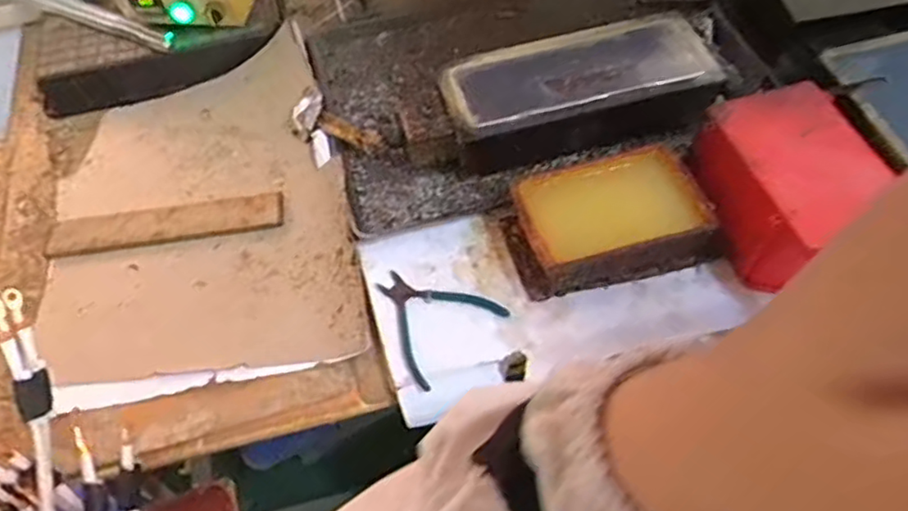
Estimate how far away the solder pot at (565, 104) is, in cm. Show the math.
Opposite edges: (454, 122), (717, 58)
Physical span ~ 34.8 cm
Span in pixels = sqrt((717 - 454)**2 + (122 - 58)**2) = 271 px
Focal length ~ 650 px
Distance = focal length * physical span / span in pixels = 650 * 34.8 / 271 = 83.5 cm
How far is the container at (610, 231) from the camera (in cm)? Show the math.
Opposite edges: (508, 247), (706, 197)
Physical span ~ 23.4 cm
Span in pixels = sqrt((706 - 508)**2 + (247 - 197)**2) = 204 px
Distance = focal length * physical span / span in pixels = 650 * 23.4 / 204 = 74.6 cm
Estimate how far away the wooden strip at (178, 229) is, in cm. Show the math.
Opposite edges: (47, 241), (283, 208)
Physical span ~ 30.7 cm
Span in pixels = sqrt((283 - 47)**2 + (241 - 208)**2) = 238 px
Distance = focal length * physical span / span in pixels = 650 * 30.7 / 238 = 83.8 cm
